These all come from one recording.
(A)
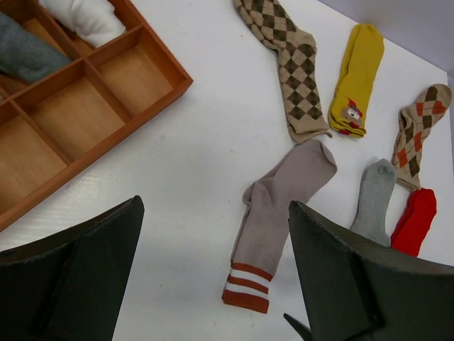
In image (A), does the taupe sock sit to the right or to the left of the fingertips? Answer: right
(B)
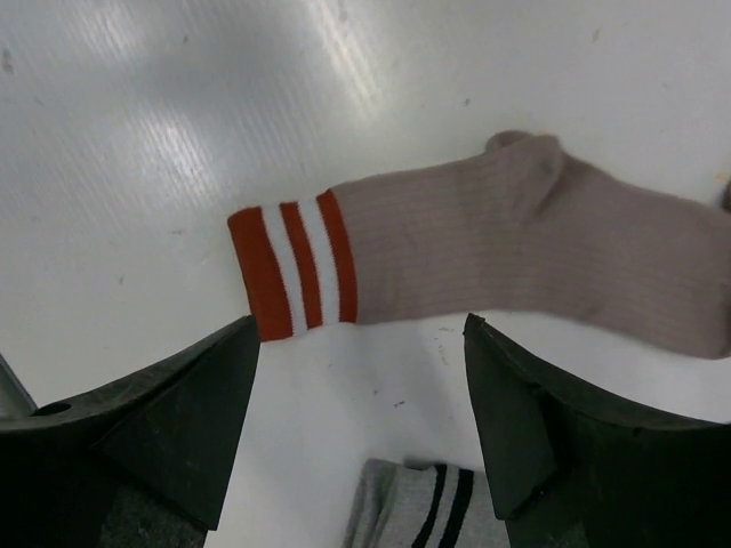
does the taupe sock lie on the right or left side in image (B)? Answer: right
